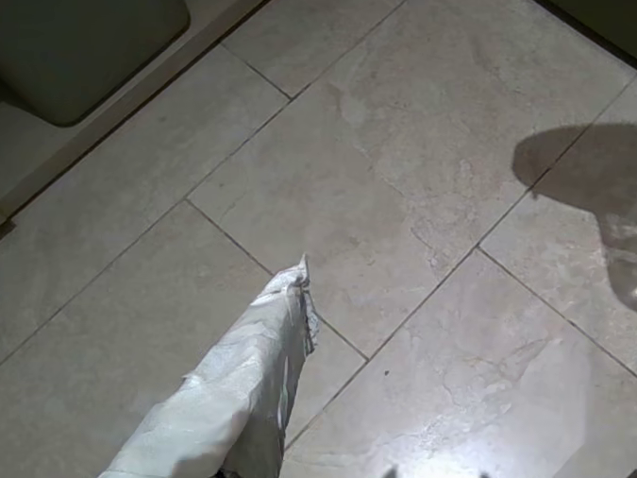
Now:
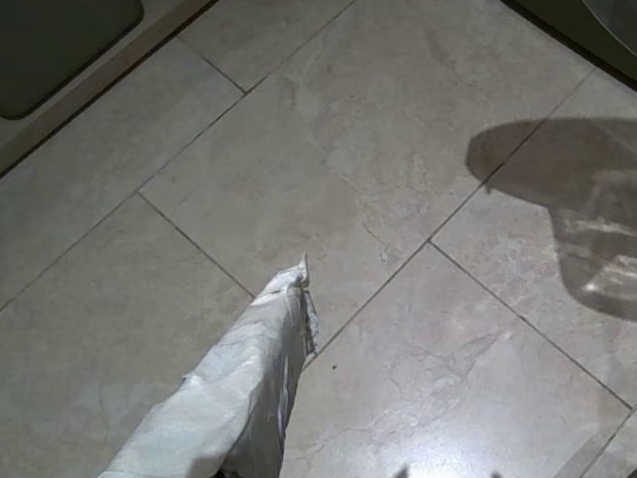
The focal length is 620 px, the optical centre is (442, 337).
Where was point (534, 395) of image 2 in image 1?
[585, 400]
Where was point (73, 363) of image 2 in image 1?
[126, 369]
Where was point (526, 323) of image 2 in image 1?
[575, 328]
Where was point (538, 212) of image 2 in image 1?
[585, 217]
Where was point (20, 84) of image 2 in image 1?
[73, 92]
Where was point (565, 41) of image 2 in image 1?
[608, 46]
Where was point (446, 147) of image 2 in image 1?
[492, 153]
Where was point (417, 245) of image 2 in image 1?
[466, 250]
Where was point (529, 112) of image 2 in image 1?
[574, 118]
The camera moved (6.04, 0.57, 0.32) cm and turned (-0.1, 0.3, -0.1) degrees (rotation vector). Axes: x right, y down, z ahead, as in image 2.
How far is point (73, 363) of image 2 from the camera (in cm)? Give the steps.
Match in image 1: (126, 369)
Lens distortion: small
With the camera's turn undone = (126, 369) rotated by (0.1, -0.3, 0.1) degrees = (122, 367)
Disparity in x = 122 - 73 = 49 px
Pixels from centre = 122 - 442 = -320 px
Depth = (focal length × move right - pixels from centre × move ahead) / disparity = (620 × 6.04 - (-320) × 0.32) / 49 = (3744.8 - (-102.4)) / 49 = 3847.2 / 49 = 78.5 cm
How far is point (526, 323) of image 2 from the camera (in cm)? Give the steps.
Match in image 1: (575, 328)
Lens distortion: small
With the camera's turn undone = (575, 328) rotated by (0.1, -0.3, 0.1) degrees = (572, 327)
Disparity in x = 572 - 526 = 46 px
Pixels from centre = 572 - 442 = 130 px
Depth = (focal length × move right - pixels from centre × move ahead) / disparity = (620 × 6.04 - 130 × 0.32) / 46 = (3744.8 - 41.6) / 46 = 3703.2 / 46 = 80.5 cm
